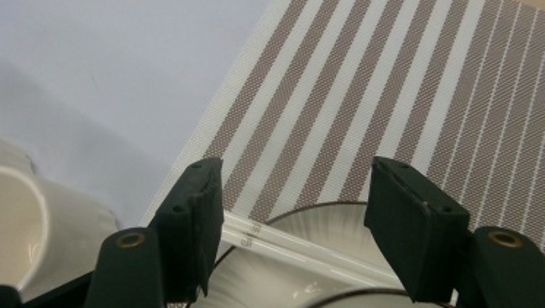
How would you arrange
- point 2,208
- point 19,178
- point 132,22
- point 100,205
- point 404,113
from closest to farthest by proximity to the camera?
point 19,178 → point 2,208 → point 100,205 → point 404,113 → point 132,22

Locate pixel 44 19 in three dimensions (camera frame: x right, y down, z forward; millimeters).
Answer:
(-179, -106, 246)

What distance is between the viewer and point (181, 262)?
70 millimetres

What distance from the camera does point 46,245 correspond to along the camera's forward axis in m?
0.13

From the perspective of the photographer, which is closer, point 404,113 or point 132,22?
point 404,113

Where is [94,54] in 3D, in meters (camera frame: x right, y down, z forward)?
(-0.134, -0.075, 0.236)

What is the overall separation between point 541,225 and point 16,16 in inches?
15.79

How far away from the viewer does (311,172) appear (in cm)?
20.6

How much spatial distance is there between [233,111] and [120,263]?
6.64 inches

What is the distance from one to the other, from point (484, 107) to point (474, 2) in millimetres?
91

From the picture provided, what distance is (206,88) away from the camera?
8.91 inches

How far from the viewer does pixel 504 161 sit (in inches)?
8.21

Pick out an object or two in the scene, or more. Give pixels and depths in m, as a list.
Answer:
- plate [243, 295]: 0.171 m

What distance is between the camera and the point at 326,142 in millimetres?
213

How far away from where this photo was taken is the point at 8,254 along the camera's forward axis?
173 mm

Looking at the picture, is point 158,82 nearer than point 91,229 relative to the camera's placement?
No

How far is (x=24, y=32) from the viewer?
9.54 inches
